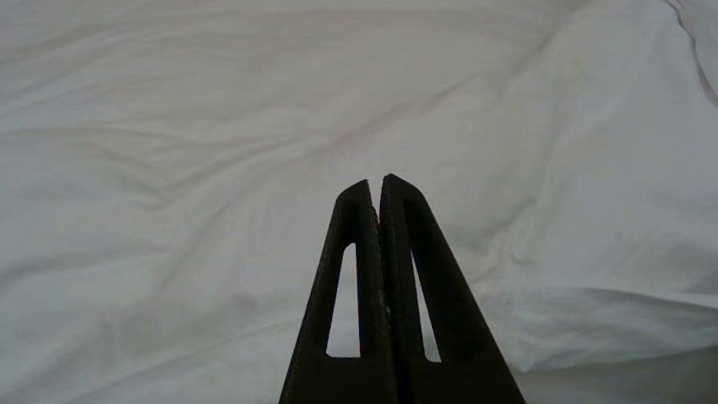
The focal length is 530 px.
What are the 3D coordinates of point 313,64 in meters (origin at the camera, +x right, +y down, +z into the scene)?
(-0.051, -0.150, 0.581)

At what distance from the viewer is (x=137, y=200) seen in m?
0.44

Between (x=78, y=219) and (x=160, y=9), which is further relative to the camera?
(x=160, y=9)

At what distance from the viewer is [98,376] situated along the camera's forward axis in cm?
36.9

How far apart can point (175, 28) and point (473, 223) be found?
0.47m

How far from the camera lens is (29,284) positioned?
15.92 inches

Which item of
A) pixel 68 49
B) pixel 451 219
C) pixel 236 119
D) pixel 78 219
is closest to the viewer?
pixel 451 219

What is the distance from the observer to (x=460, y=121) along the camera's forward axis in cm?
40.7

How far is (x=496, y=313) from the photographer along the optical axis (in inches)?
14.78

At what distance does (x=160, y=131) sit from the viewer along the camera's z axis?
1.664 ft

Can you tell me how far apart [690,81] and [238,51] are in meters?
0.45

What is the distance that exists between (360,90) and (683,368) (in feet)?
1.28

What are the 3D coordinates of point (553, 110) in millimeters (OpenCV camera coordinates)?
(152, -72, 429)

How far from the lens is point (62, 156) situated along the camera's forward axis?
460mm

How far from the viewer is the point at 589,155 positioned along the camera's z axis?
42.3cm

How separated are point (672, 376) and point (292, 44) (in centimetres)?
50.9

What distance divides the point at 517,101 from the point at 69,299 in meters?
0.38

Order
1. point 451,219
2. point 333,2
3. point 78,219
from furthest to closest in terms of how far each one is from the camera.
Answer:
point 333,2 → point 78,219 → point 451,219

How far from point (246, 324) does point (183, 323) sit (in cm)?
4.7

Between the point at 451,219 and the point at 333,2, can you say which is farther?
the point at 333,2

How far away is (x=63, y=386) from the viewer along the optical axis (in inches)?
14.91

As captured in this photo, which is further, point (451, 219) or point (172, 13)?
point (172, 13)

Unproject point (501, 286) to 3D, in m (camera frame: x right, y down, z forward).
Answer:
(0.099, 0.060, 0.380)
